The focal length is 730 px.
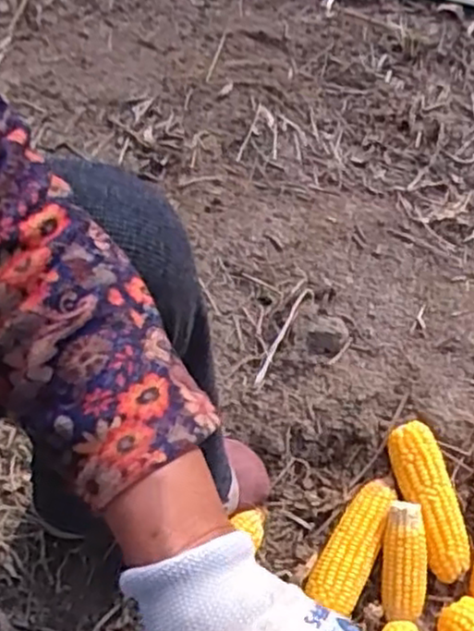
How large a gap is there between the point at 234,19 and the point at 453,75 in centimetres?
33.3

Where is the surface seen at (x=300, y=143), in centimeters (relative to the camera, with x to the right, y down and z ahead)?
(8.7, -22.5, 99.9)

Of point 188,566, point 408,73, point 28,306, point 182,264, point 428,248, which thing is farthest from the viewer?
point 408,73

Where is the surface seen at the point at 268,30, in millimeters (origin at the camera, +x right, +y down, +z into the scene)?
(50, -407, 1112)

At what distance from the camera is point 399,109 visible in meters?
1.03

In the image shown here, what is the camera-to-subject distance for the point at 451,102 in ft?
3.43

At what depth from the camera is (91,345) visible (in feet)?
1.03

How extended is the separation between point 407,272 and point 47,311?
634 mm

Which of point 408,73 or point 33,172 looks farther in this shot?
point 408,73

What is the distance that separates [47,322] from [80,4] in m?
1.00

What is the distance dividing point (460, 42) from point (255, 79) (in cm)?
31.4

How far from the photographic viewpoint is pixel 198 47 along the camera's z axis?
110.6 centimetres

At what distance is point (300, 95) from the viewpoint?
3.426 feet

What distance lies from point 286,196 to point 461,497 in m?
0.44

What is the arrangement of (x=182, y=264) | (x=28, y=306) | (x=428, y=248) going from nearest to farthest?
(x=28, y=306) < (x=182, y=264) < (x=428, y=248)

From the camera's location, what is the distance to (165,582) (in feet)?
0.90

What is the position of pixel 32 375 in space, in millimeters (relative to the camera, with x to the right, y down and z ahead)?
(-85, 26, 315)

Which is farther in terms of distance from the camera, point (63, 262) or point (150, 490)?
point (63, 262)

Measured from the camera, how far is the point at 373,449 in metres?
0.78

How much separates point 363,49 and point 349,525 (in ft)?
2.28

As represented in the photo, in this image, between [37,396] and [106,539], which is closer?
[37,396]

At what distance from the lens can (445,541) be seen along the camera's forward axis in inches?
27.51

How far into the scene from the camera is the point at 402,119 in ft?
3.34
